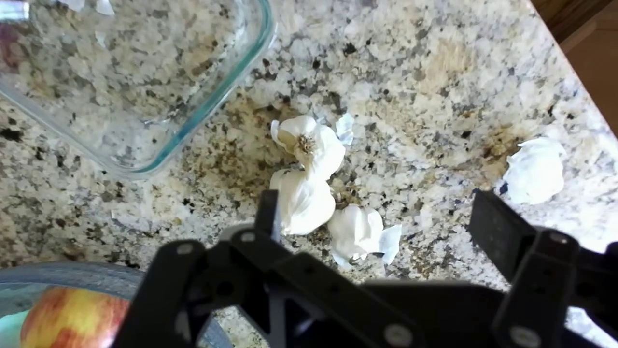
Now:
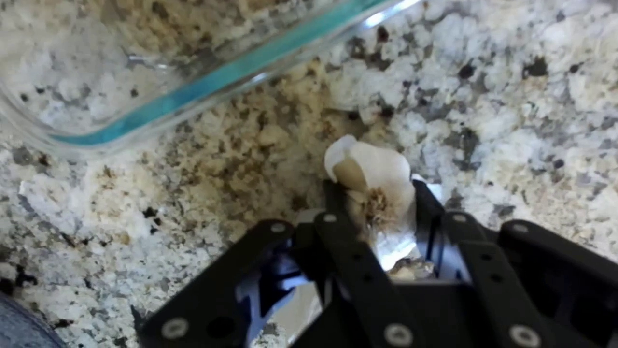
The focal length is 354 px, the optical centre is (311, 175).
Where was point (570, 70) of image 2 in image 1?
[367, 44]
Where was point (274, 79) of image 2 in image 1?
[222, 105]
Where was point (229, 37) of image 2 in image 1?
[191, 93]
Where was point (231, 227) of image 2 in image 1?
[232, 192]
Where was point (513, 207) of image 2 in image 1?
[375, 123]
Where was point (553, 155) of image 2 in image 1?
[381, 89]
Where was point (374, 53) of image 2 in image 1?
[266, 73]
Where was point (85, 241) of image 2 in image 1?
[157, 232]
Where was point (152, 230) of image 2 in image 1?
[191, 210]
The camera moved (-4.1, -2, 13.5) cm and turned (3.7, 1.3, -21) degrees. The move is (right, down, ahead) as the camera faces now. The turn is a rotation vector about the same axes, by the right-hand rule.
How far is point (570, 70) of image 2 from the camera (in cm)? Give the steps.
In image 1: (367, 44)
Lens distortion: small
With the camera's turn undone = (367, 44) rotated by (-3.7, -1.3, 21) degrees = (396, 96)
Shift in x = 396 - 570 = -174 px
Pixels from centre = 396 - 311 = 85 px
Depth = (focal length * move right - pixels from centre * move ahead) / shift = (354 * (-4.1) - 85 * 13.5) / (-174) = (-1451.4 - 1147.5) / (-174) = -2598.9 / (-174) = 14.9 cm
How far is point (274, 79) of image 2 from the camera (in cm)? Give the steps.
In image 1: (222, 105)
Lens distortion: small
With the camera's turn undone = (222, 105) rotated by (-3.7, -1.3, 21) degrees = (242, 99)
Shift in x = 242 - 274 = -32 px
Pixels from centre = 242 - 311 = -69 px
Depth = (focal length * move right - pixels from centre * move ahead) / shift = (354 * (-4.1) - (-69) * 13.5) / (-32) = (-1451.4 - (-931.5)) / (-32) = -519.9 / (-32) = 16.2 cm
